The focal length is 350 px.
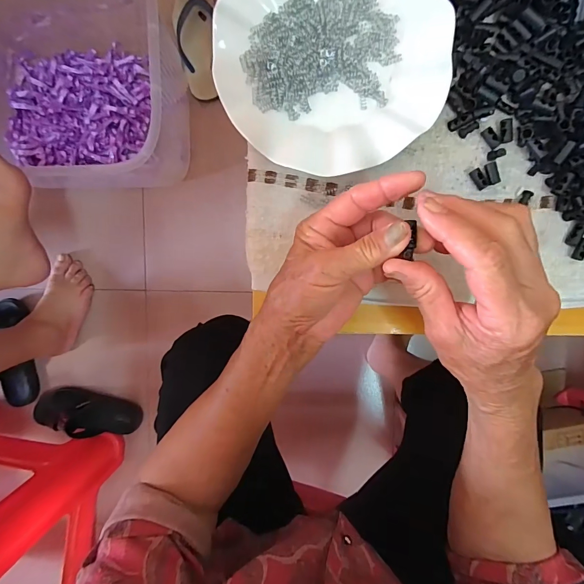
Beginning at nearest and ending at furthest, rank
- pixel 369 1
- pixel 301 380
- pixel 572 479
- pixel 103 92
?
pixel 369 1, pixel 572 479, pixel 103 92, pixel 301 380

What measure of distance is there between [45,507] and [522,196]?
2.923 feet

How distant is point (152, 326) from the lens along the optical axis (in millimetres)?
835

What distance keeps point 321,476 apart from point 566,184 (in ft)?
2.83

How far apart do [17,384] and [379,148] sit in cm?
93.3

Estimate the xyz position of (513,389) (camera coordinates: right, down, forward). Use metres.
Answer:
(0.146, 0.064, 0.229)

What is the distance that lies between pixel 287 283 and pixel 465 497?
0.814ft

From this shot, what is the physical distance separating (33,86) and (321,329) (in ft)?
2.88

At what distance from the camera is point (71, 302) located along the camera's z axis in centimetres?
77.7

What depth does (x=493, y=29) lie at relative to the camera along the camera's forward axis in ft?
0.93

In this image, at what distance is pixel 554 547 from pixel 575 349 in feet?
2.17

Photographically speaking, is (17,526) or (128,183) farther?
(128,183)

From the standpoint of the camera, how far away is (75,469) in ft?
2.41

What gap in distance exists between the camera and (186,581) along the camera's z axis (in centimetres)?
24.7

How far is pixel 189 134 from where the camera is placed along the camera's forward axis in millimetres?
759

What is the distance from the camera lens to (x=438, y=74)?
275 mm

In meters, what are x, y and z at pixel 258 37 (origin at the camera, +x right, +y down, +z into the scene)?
(-0.027, -0.207, 0.283)

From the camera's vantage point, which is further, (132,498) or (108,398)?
(108,398)

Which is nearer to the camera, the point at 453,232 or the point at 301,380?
the point at 453,232

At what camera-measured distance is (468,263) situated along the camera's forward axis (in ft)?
0.62

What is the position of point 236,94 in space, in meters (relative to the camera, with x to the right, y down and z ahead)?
(-0.045, -0.161, 0.283)

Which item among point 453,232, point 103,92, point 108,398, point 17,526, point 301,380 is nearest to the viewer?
point 453,232

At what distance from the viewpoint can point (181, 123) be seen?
2.445ft
